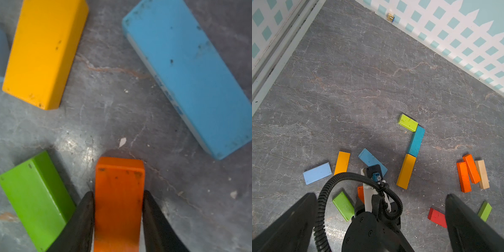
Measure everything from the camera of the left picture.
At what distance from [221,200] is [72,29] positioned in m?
0.136

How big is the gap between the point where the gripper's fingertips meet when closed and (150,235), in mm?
27

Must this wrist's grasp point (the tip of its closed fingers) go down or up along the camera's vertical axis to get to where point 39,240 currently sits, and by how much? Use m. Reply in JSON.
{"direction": "down", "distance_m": 0.022}

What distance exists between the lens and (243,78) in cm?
8.7

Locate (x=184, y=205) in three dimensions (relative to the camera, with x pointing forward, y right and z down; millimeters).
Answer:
(101, 40, 51)

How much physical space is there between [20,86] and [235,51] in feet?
0.416

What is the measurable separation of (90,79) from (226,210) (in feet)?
0.400

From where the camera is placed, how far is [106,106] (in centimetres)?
9.2

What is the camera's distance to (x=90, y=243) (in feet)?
0.278

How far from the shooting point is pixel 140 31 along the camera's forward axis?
0.234 feet

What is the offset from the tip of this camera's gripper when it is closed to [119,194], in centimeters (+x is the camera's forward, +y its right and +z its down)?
(-1.4, 0.0, -1.1)

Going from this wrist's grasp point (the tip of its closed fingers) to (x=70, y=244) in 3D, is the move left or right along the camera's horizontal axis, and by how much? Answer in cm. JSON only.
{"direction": "left", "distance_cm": 1.8}

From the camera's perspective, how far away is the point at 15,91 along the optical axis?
0.256 feet

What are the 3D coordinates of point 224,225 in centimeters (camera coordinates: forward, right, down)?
(10.2, 6.7, 6.3)

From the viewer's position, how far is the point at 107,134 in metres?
0.095

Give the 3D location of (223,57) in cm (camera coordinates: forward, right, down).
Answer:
(8.6, 5.7, -3.8)

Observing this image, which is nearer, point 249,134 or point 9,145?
point 249,134

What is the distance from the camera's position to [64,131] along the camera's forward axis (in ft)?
0.314

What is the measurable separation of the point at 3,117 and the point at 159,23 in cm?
11.6

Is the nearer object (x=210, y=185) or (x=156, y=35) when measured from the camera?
(x=156, y=35)

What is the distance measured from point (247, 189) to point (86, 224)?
10.3 cm

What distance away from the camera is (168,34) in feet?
0.232

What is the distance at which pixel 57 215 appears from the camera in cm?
8.9

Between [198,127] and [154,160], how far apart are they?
34mm
